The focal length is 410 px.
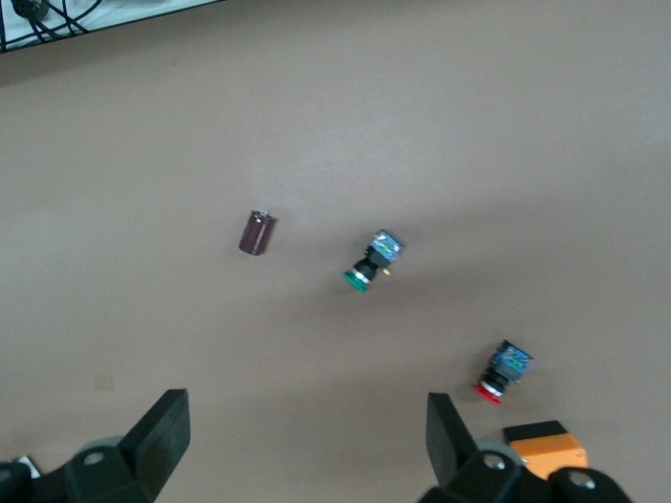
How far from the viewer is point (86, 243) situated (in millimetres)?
547

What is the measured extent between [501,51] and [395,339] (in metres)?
0.380

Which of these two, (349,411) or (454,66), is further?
(349,411)

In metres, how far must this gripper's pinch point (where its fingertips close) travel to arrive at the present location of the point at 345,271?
0.369

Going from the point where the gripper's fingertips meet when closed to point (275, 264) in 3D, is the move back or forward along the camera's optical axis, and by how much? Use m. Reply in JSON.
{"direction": "forward", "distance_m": 0.372}

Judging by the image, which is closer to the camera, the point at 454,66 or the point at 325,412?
the point at 454,66

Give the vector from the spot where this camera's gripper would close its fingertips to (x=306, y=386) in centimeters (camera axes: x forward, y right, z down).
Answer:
(39.5, -3.3, 12.4)

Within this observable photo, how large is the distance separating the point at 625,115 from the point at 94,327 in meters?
0.742

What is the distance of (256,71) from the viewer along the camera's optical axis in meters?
0.501

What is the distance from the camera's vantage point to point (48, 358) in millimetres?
576

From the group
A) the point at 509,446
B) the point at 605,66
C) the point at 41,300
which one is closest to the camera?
the point at 605,66

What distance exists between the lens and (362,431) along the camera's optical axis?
1.851 ft

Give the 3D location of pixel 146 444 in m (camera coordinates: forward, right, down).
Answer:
(0.116, -0.055, 0.055)

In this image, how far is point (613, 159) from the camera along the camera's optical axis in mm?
492

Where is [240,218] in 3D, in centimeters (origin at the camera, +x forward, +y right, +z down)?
(52.9, -12.7, -4.5)

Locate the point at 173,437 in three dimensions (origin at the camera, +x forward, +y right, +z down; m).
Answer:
(0.136, -0.056, 0.062)

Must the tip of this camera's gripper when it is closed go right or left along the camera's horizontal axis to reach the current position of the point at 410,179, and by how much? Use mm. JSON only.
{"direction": "right", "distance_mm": 102}

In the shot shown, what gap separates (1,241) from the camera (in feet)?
1.815

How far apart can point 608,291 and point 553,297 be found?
0.070 metres

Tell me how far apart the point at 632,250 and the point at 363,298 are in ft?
1.133

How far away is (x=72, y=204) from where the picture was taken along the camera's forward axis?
1.771ft

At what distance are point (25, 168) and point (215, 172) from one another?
0.851 feet

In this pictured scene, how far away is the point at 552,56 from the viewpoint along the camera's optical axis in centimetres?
47.9

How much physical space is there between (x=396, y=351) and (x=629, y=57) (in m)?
0.455

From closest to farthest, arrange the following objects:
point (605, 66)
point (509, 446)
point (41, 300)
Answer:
point (605, 66) → point (509, 446) → point (41, 300)

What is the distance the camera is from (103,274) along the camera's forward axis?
0.552 m

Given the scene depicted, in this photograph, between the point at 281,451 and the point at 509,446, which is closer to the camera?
the point at 509,446
